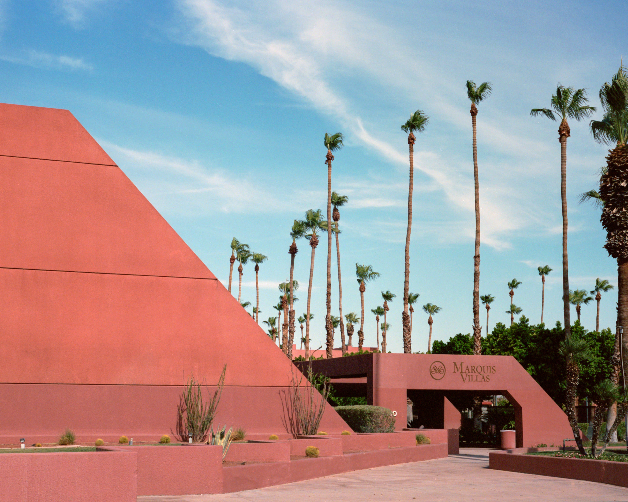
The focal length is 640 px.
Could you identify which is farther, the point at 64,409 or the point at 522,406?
the point at 522,406

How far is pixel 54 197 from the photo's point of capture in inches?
610

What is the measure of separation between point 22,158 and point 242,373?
7527mm

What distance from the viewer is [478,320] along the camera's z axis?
113 feet

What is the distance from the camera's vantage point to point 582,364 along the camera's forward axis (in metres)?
35.4

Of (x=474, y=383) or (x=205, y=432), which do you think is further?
(x=474, y=383)

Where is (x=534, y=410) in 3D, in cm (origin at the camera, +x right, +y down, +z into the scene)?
(908, 660, 2648)

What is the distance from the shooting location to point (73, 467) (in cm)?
927

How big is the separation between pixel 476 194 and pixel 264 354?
23621 millimetres

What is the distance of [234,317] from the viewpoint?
1625 cm

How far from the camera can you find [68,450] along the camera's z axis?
995 cm

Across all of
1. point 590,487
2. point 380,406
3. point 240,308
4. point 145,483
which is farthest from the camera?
point 380,406

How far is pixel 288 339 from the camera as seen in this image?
62531 mm

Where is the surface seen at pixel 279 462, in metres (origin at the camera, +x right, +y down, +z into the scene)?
(-0.72, 4.47, 13.57)

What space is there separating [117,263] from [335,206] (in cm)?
3701

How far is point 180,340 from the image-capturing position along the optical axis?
1575cm

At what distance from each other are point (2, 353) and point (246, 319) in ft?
18.5

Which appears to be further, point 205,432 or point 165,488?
point 205,432

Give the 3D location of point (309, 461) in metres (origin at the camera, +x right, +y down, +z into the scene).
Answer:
(-0.11, 4.77, 14.58)

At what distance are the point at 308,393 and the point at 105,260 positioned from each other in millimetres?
6222

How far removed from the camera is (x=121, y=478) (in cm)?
955

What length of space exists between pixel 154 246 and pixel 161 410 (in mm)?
3956

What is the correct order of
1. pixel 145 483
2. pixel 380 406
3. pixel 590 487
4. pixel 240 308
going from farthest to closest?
pixel 380 406, pixel 240 308, pixel 590 487, pixel 145 483
